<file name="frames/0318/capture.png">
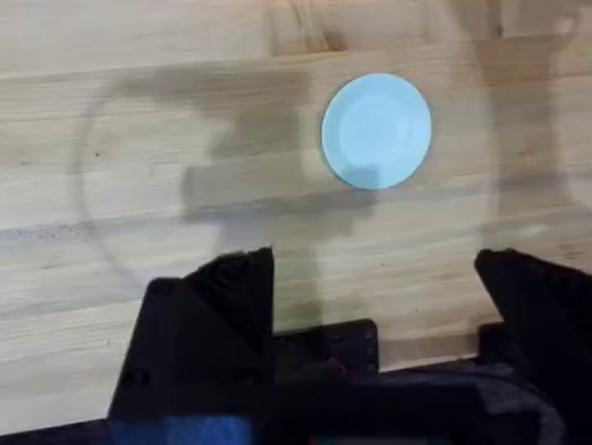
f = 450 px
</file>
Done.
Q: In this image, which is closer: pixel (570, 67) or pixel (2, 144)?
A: pixel (2, 144)
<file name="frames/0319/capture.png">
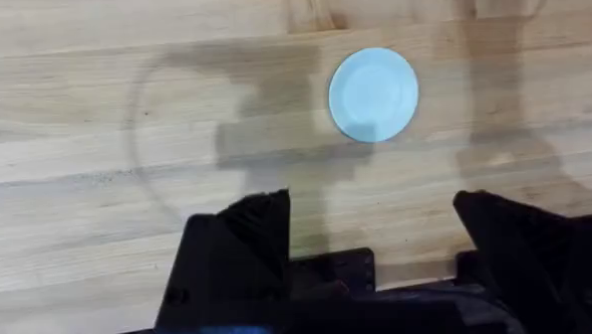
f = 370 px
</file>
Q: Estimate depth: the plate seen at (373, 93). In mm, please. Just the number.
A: 461
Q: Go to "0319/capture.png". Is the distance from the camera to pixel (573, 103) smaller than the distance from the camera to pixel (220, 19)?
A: No.
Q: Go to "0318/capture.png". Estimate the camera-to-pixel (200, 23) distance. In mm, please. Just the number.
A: 416
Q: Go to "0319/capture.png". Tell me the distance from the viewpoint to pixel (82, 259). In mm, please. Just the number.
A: 458
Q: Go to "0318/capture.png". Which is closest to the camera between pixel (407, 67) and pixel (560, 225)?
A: pixel (407, 67)
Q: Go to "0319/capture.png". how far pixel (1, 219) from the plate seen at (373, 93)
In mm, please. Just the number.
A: 480
